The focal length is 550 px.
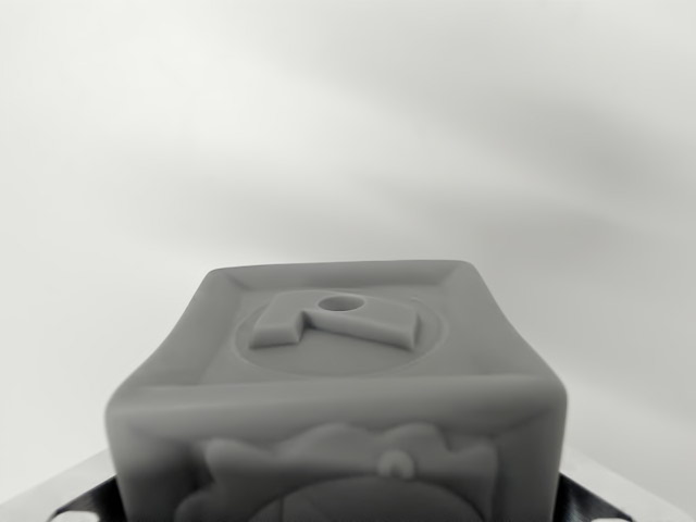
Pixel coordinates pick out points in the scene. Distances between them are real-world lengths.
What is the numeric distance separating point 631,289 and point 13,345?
29.7 centimetres

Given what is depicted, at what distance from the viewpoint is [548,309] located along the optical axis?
0.262 meters

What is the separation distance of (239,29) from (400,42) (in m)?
0.067

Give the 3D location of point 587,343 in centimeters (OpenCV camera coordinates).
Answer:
(11.1, 3.9, 26.7)

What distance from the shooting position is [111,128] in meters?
0.243

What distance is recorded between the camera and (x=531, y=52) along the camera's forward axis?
23.1 centimetres

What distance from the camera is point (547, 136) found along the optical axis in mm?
240

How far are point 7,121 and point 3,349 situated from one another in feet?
0.362

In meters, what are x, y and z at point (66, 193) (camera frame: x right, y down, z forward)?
(-0.131, -0.032, 0.251)

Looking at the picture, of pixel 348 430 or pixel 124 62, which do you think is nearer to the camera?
pixel 348 430

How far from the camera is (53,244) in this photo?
0.843 feet

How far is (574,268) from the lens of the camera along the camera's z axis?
10.09 inches

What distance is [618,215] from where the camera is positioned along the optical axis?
9.82 inches

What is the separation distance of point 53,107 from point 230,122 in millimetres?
76

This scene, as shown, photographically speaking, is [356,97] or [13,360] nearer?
[356,97]

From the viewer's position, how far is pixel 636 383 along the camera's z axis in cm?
27.2

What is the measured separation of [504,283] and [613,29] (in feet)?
0.380

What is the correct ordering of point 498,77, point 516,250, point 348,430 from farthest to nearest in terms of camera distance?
point 516,250 → point 498,77 → point 348,430

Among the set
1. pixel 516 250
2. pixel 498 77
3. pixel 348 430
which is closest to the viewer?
pixel 348 430

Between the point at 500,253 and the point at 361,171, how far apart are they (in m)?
0.075

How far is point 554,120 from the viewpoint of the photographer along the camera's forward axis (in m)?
0.238

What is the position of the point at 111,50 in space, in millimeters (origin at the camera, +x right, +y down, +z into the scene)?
(-103, -90, 234)

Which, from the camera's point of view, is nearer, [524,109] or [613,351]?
[524,109]
